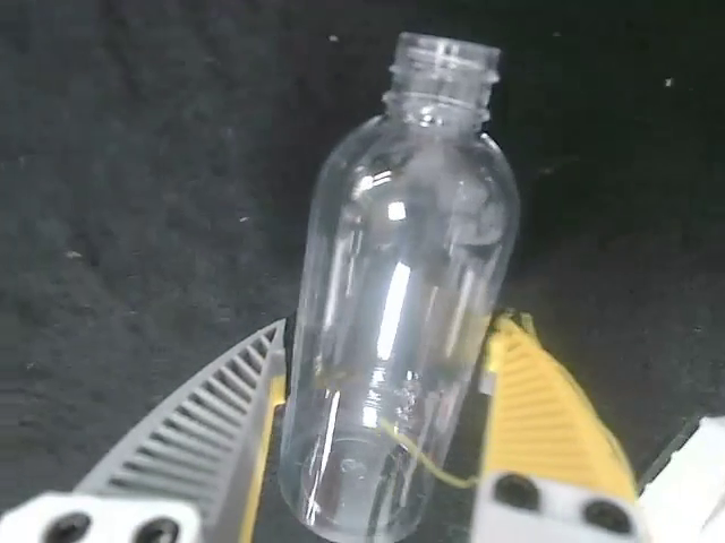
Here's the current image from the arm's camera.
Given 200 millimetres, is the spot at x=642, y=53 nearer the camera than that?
yes
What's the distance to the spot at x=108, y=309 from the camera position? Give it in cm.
14.6 centimetres
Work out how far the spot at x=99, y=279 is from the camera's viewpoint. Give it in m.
0.142 metres
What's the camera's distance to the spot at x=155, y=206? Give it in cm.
13.3 centimetres
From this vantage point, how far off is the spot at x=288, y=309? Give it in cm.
14.5 centimetres
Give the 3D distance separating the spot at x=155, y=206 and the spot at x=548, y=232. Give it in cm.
10.2 centimetres
